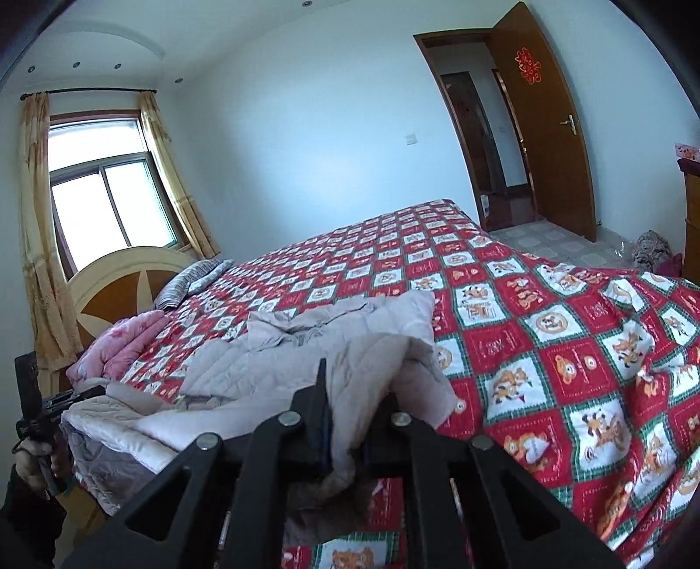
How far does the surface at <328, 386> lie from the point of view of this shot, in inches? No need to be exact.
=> Looks like 4 in.
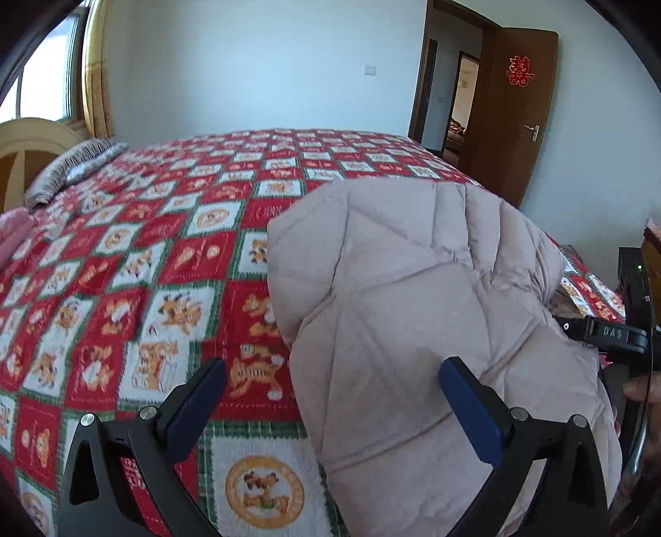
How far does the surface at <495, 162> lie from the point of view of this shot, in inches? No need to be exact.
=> Looks like 72 in.
